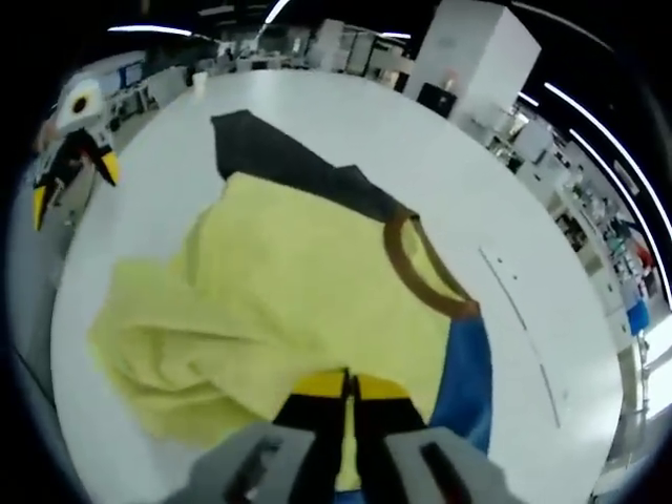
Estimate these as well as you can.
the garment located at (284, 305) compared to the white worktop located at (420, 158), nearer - The garment.
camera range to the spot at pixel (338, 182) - 9.4 inches.
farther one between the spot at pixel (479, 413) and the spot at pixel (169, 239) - The spot at pixel (169, 239).
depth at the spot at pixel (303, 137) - 12.6 inches.
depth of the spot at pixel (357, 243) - 8.0 inches.
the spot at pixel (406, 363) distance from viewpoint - 5.9 inches.
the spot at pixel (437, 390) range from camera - 5.6 inches.
